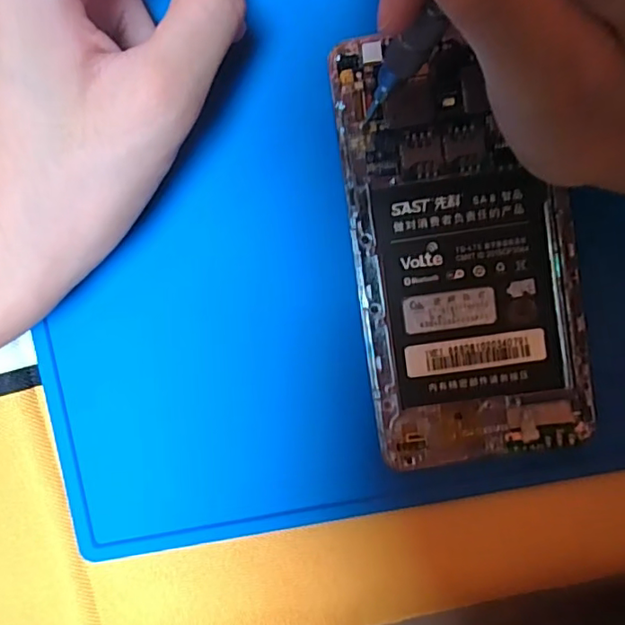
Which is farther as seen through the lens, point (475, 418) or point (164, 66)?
point (475, 418)

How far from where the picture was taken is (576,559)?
0.692 feet

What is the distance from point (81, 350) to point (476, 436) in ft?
0.452

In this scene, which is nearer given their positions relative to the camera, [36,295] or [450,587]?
[36,295]

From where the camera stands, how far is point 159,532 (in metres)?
0.196

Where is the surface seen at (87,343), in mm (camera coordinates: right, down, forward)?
(-79, 11, 188)

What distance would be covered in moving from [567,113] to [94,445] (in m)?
0.173

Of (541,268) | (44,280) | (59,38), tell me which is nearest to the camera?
(59,38)

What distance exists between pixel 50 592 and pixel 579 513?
0.634 feet

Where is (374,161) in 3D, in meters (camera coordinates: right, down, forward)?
(0.020, -0.049, 0.182)

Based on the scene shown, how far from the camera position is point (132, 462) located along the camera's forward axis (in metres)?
0.195

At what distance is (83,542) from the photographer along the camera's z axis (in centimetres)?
18.9

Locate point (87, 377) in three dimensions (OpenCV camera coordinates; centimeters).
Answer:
(-7.9, 2.3, 18.9)

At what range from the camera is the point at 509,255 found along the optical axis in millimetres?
189

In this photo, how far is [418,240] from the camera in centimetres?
18.7

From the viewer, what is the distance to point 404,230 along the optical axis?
18.6cm

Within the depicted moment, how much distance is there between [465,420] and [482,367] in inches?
0.73

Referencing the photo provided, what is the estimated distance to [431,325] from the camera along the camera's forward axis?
0.619ft

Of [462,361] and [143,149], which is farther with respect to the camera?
[462,361]

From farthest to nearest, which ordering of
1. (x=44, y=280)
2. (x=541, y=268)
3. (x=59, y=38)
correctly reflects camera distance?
(x=541, y=268)
(x=44, y=280)
(x=59, y=38)

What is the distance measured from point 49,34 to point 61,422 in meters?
0.124

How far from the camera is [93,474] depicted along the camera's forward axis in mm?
190

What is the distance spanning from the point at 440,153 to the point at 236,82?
0.232 ft
